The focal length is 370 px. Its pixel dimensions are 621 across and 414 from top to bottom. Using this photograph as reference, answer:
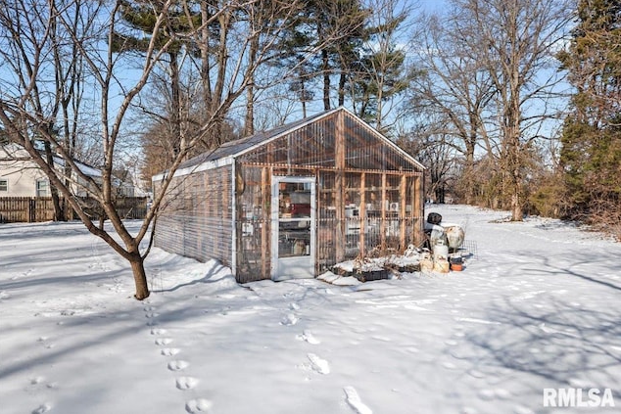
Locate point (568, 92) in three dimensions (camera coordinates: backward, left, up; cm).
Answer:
(-1768, -1248, 554)

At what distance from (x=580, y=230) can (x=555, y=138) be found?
481cm

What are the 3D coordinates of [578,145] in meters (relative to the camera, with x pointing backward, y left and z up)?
(-15.28, -11.19, 2.58)

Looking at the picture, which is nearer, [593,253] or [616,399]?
[616,399]

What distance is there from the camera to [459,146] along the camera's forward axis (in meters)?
25.1

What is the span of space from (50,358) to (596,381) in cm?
512

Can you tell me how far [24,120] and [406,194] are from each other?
7.50 metres

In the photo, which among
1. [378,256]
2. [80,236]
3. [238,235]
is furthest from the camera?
[80,236]

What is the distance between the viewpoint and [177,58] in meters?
10.4

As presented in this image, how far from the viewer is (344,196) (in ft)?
26.5

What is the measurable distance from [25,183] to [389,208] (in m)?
25.1

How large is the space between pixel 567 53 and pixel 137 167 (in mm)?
18210

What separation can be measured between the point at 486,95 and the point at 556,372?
2312 cm

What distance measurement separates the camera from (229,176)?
7006mm

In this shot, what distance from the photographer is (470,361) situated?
12.5 feet

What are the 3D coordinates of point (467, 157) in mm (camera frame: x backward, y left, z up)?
(-23411, -10069, 3200)

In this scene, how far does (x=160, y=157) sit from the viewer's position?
34.8 ft

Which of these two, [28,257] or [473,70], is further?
[473,70]

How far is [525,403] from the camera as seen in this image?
3.06 meters

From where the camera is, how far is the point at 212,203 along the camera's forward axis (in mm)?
7795

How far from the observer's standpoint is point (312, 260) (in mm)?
7718

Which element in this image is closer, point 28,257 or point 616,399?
point 616,399

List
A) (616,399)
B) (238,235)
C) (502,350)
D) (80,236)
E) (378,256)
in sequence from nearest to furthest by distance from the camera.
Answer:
(616,399) < (502,350) < (238,235) < (378,256) < (80,236)
